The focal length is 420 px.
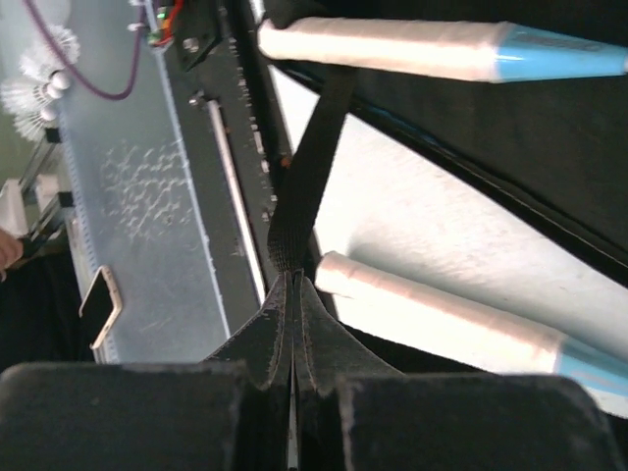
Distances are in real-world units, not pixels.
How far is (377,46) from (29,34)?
2.246ft

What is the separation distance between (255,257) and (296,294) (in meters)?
0.288

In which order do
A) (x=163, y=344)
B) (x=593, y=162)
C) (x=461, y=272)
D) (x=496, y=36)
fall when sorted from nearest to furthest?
(x=496, y=36)
(x=593, y=162)
(x=461, y=272)
(x=163, y=344)

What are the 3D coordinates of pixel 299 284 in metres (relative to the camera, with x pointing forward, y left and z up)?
(0.133, 0.005, -0.015)

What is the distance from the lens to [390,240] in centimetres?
30.3

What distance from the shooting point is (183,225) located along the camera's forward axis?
487mm

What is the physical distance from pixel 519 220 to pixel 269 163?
21.6cm

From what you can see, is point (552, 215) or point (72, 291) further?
point (72, 291)

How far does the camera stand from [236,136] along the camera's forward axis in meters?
0.406

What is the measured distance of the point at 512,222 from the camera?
0.806 feet

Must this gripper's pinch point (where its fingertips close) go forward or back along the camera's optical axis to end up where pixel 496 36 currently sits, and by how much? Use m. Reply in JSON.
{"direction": "forward", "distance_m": 0.034}

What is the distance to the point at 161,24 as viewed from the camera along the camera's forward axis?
0.462 meters

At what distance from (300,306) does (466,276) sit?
0.185 m

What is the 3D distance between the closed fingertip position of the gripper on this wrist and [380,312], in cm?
18.0

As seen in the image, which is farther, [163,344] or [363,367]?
[163,344]

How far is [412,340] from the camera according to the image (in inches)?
11.82

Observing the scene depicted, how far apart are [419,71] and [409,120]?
69mm

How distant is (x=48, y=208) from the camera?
0.775 m

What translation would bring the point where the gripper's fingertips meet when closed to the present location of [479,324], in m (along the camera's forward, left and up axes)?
(0.093, -0.101, -0.033)

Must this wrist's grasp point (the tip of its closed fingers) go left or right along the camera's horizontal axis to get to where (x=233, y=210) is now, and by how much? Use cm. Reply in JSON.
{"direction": "left", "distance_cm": 7.3}

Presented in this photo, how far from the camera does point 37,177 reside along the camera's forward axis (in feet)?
2.705

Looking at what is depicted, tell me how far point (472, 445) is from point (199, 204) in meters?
0.450

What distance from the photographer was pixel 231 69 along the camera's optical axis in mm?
399

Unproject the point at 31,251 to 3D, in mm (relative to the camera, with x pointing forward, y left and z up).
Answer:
(900, 621, -36)

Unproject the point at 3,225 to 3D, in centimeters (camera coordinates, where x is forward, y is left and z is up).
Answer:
(87.5, 66.7, 2.2)

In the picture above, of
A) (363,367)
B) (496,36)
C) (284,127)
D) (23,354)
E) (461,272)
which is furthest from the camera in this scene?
(23,354)
